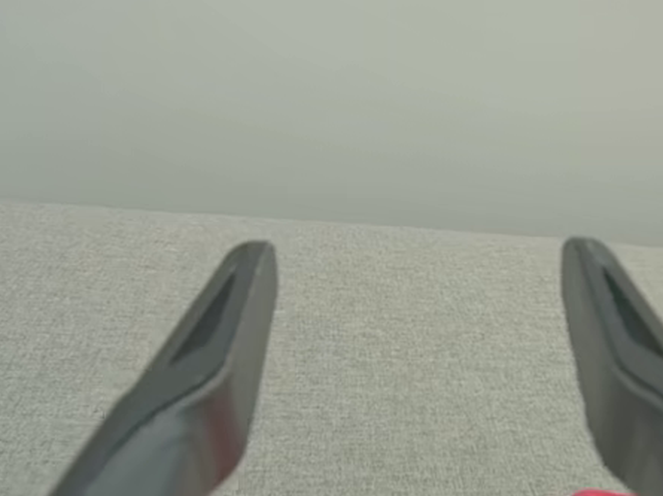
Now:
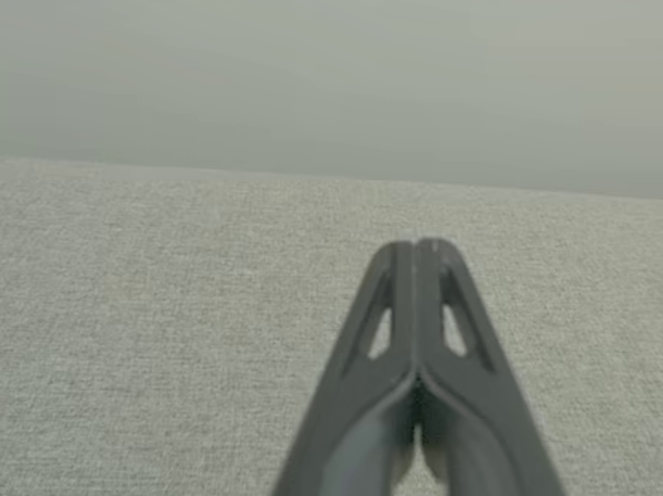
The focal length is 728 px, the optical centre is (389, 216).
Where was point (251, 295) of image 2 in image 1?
[277, 333]
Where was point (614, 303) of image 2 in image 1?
hidden
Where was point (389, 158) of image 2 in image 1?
[402, 206]
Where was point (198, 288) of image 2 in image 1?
hidden
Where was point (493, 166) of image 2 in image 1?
[502, 214]
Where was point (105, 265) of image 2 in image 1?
[142, 305]
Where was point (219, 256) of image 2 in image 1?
hidden
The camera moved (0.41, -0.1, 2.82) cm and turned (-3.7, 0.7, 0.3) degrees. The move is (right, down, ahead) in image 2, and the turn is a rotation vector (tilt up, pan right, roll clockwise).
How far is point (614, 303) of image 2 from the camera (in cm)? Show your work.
In image 1: hidden, so can't triangulate
Depth ≈ 36.2 cm
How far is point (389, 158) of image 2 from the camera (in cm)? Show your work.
In image 1: (402, 206)
Lens distortion: small
Corrected for the turn = (402, 206) rotated by (3.7, -0.7, -0.3) degrees = (393, 159)
Parallax in x = 393 - 389 = 4 px, too small to triangulate
Depth ≈ 71.2 cm
